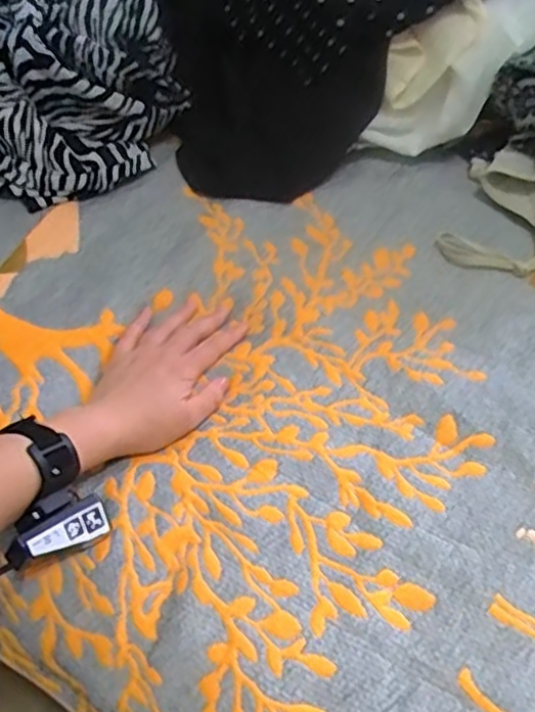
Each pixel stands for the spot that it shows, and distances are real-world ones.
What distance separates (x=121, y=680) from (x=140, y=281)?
34.4 cm

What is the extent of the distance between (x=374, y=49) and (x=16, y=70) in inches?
13.83

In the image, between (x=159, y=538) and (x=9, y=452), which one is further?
(x=159, y=538)

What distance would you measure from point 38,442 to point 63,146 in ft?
1.09

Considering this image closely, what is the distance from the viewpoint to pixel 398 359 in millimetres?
612

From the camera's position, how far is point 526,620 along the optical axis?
484 millimetres

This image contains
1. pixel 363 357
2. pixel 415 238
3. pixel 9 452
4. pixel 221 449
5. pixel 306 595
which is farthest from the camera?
pixel 415 238

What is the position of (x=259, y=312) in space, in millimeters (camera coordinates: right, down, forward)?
(-8, -40, 634)

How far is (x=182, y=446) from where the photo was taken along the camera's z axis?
555mm

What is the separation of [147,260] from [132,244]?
0.03 m

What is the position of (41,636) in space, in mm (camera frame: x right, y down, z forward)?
(-164, 205, 491)

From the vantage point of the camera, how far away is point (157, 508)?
51.9cm

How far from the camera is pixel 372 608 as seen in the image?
0.49m

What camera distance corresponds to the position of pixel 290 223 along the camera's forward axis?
27.58 inches

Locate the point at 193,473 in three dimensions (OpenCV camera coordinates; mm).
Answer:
(-58, 93, 538)

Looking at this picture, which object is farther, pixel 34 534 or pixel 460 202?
pixel 460 202

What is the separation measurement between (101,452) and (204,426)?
3.39 inches

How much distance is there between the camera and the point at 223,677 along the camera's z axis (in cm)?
46.0

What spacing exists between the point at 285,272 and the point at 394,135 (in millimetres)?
210

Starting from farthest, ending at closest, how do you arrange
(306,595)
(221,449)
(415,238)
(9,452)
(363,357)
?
(415,238)
(363,357)
(221,449)
(306,595)
(9,452)

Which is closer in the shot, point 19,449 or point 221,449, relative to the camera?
point 19,449

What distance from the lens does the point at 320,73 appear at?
69.9cm

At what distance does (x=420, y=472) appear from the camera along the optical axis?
553mm
